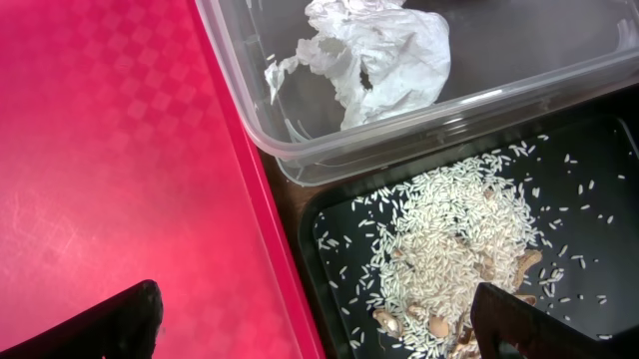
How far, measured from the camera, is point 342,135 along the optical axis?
0.422 feet

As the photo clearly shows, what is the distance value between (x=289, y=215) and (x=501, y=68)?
0.193m

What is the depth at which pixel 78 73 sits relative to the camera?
22.9cm

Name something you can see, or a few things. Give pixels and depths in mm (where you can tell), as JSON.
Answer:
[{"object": "clear tub", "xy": [559, 60]}, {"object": "flat red tray", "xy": [119, 150], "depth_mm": 223}, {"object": "white paper wad", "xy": [369, 55], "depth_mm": 179}, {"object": "black tray", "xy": [599, 171], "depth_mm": 233}]

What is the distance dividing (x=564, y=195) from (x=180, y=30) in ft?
0.994

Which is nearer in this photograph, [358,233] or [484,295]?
[484,295]

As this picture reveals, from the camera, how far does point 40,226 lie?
213mm

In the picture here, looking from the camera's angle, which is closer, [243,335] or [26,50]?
[243,335]

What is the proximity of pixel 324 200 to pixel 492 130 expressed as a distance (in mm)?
128

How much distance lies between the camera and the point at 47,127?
223 mm

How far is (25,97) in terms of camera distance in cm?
22.5

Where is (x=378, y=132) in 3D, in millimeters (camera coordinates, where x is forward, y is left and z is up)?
(131, -25, 19)

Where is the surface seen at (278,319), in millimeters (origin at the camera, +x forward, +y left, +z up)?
(211, 25, -92)

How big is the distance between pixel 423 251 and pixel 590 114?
0.165 meters

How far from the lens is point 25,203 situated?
215 mm

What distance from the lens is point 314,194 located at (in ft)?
0.710

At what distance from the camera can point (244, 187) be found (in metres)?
0.222

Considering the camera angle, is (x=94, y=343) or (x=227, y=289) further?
(x=227, y=289)
